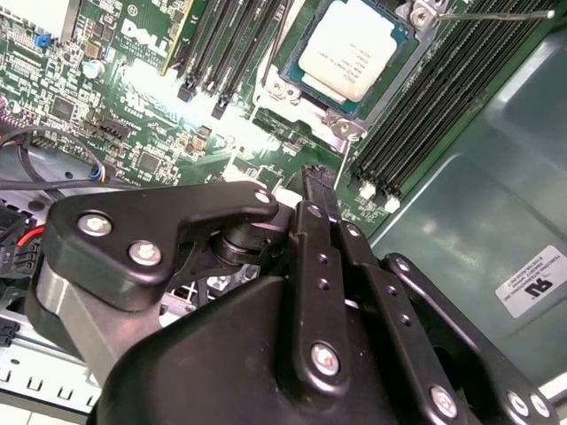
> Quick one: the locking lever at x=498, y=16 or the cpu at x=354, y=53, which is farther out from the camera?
cpu
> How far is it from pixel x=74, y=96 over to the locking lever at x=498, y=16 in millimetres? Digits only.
225
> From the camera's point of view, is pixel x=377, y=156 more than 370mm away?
no
